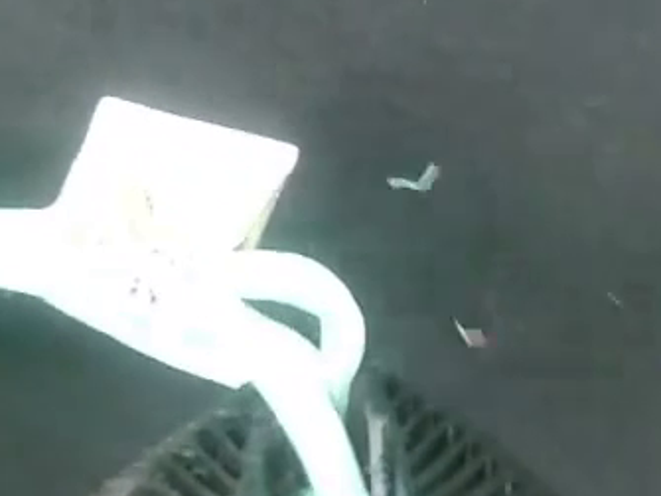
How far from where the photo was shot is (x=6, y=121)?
0.157 meters

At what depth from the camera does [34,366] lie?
163mm

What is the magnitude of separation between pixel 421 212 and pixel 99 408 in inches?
2.68

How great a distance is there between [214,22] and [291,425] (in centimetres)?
7.2

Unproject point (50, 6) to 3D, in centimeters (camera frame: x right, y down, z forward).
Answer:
(-4.6, -4.0, 15.4)

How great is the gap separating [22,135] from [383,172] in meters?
0.062

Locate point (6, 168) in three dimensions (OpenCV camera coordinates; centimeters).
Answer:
(-5.5, -1.3, 15.8)

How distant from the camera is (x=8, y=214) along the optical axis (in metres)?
0.147

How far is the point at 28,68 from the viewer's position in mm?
156

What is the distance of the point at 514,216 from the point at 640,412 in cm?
4.6

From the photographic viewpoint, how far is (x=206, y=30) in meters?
0.156

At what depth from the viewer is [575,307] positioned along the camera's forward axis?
0.543 ft

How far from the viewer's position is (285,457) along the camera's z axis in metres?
0.121

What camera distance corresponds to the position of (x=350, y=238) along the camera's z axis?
16.2cm

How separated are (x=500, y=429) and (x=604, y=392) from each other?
0.070 feet

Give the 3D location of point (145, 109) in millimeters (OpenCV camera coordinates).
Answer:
(-31, -23, 156)

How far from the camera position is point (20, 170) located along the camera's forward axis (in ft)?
0.519
